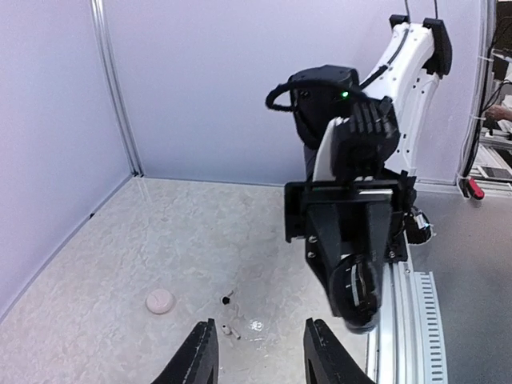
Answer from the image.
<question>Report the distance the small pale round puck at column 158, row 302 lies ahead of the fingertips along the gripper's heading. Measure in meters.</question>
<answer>0.26 meters</answer>
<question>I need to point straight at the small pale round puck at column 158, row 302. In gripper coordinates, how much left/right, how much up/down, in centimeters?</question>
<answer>17 centimeters left and 28 centimeters down</answer>
